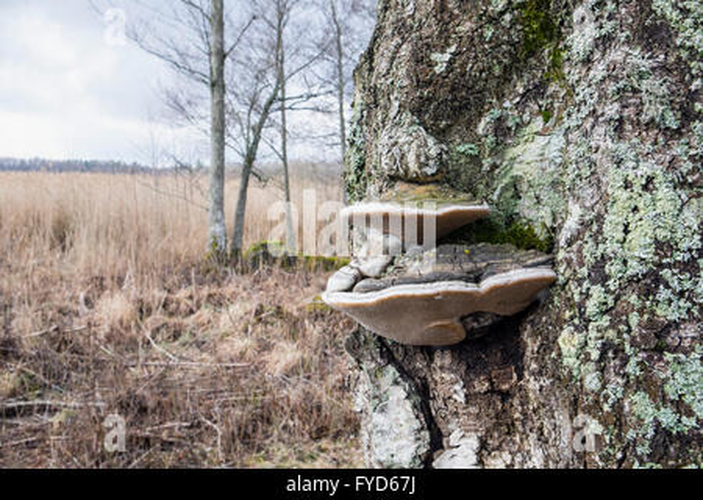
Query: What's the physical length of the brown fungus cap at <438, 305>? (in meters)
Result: 0.210
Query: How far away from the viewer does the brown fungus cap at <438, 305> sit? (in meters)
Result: 0.528
